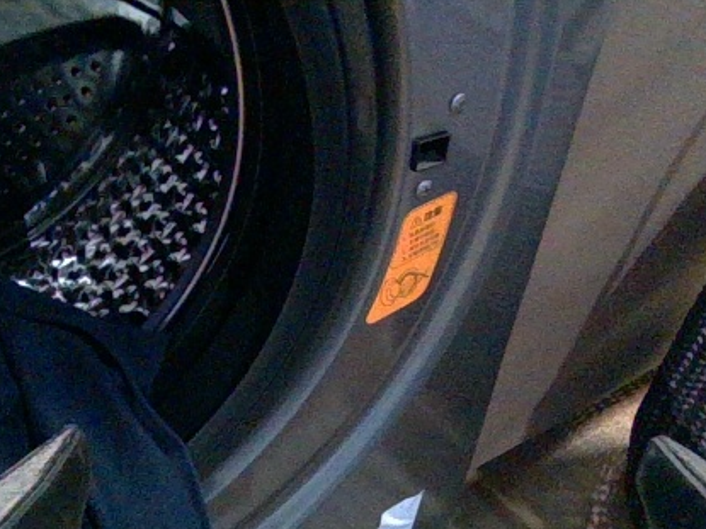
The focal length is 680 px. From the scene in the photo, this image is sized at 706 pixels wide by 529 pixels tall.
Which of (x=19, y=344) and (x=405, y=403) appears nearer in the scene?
(x=19, y=344)

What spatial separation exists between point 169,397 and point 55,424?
0.241 ft

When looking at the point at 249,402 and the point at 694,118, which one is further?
the point at 694,118

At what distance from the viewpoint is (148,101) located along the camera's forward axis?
27.64 inches

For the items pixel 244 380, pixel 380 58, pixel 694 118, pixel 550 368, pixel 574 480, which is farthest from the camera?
pixel 574 480

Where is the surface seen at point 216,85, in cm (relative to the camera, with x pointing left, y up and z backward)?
(12.8, 16.5, -64.1)

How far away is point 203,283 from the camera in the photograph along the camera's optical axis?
1.245 feet

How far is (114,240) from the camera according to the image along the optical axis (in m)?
0.628

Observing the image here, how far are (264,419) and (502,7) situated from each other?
21.7cm

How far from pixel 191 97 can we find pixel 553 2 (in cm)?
45.5

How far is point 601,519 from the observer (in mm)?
693

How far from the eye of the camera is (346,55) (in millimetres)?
250

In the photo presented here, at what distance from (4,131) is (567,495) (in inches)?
26.79

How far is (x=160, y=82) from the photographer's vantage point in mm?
698

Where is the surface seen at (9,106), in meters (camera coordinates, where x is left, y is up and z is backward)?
(0.331, 0.153, -0.643)

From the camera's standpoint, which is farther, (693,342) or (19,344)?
(693,342)

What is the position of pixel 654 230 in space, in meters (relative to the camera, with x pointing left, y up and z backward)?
(-0.221, 0.024, -0.523)

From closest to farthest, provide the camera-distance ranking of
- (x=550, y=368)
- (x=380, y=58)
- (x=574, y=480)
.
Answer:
(x=380, y=58) → (x=550, y=368) → (x=574, y=480)

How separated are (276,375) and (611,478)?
53.6 cm

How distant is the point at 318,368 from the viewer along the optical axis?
0.341 metres

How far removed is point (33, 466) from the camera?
0.265ft

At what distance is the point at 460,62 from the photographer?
274 mm

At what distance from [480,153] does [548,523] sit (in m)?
0.506
